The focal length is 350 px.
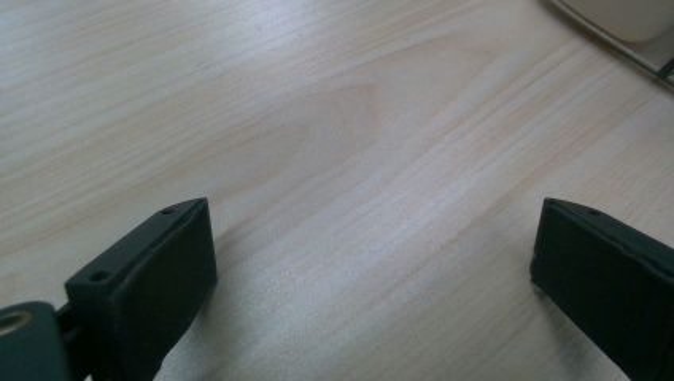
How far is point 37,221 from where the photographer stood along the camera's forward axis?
0.341 ft

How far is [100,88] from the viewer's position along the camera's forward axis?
12.9cm

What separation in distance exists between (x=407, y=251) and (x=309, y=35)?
97 mm

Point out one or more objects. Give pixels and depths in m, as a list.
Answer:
- box (627, 19): 0.126 m

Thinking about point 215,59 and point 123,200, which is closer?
point 123,200

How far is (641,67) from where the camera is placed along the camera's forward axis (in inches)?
5.21

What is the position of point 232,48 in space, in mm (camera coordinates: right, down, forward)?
(-41, -57, 138)

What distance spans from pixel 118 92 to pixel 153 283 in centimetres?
9.8

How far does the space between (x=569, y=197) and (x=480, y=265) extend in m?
0.039

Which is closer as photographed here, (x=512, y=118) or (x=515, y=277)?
(x=515, y=277)

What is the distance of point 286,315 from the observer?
0.091 meters

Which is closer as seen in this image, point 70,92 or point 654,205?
point 654,205

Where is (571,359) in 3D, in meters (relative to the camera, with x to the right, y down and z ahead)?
(0.057, 0.041, 0.083)

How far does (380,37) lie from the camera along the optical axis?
141 millimetres

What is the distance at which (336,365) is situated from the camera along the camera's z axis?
0.086 m

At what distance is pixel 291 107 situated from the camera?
0.407 feet

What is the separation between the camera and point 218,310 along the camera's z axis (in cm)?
9.2

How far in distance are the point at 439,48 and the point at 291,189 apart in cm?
8.5
